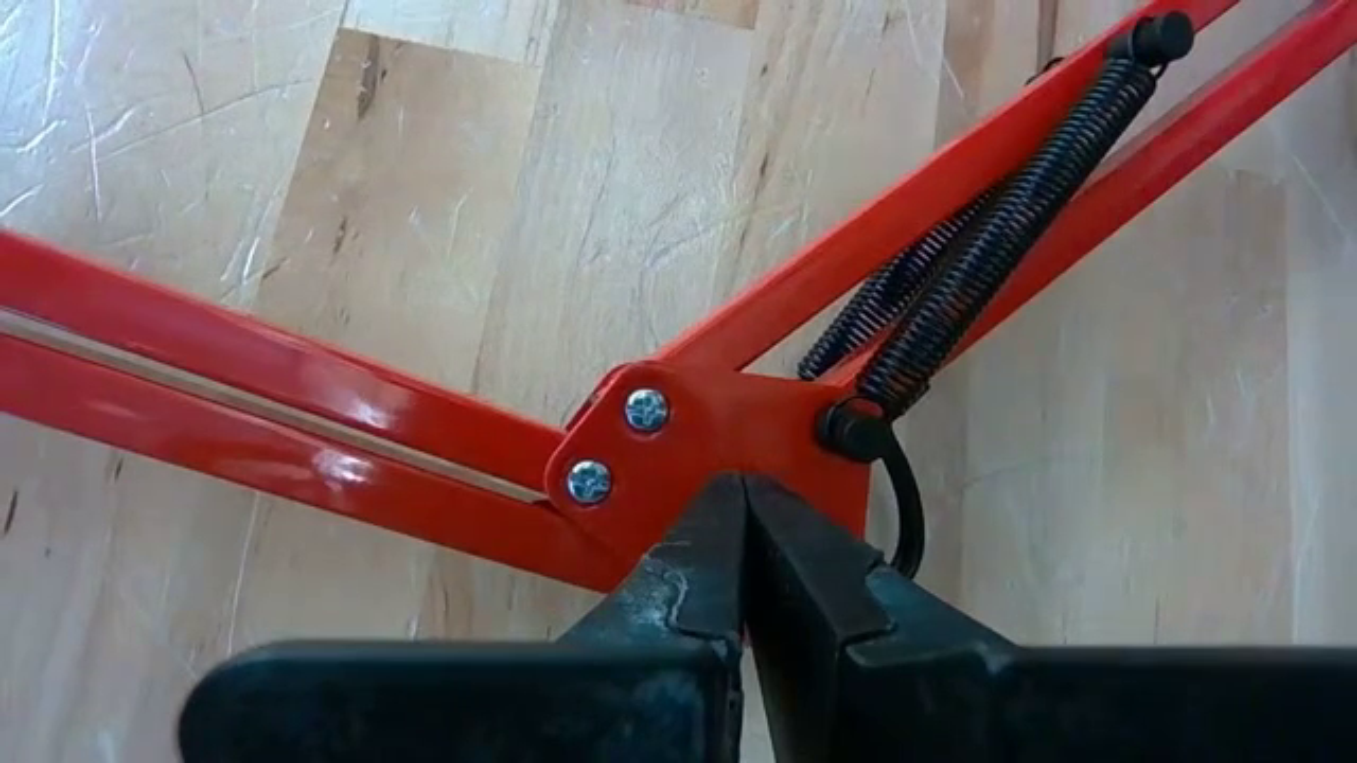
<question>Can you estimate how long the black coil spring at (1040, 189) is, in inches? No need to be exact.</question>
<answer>About 3 in</answer>
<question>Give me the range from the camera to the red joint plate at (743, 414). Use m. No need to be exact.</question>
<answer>About 0.11 m</answer>
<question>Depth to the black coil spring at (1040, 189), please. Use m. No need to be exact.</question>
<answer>About 0.11 m</answer>
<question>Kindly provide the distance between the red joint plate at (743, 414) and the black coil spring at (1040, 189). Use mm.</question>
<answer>About 59 mm</answer>
